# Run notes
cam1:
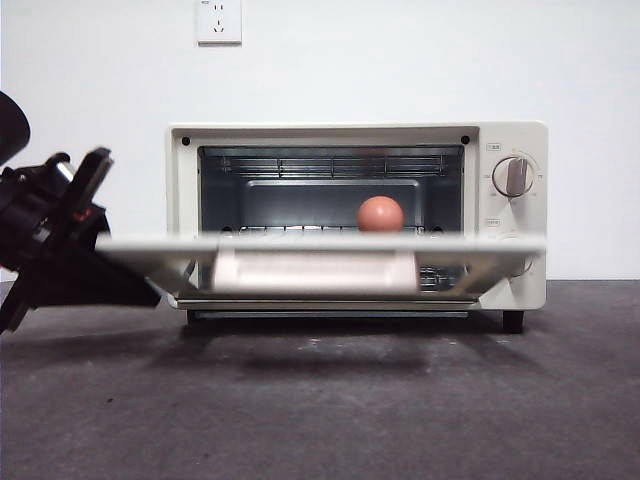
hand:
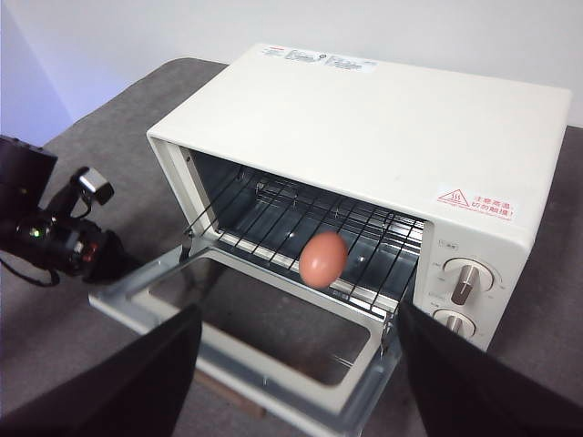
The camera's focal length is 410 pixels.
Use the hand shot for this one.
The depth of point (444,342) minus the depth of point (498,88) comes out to -30.5 cm.
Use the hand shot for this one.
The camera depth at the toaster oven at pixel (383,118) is 38.7 cm.
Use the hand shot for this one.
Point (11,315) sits 52.9 cm from the camera.
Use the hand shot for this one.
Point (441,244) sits 31.3 cm from the camera.
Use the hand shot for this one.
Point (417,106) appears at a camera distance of 39.5 cm.
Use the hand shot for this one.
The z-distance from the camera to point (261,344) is 46.2 cm.
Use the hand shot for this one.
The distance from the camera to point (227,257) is 54.3 cm.
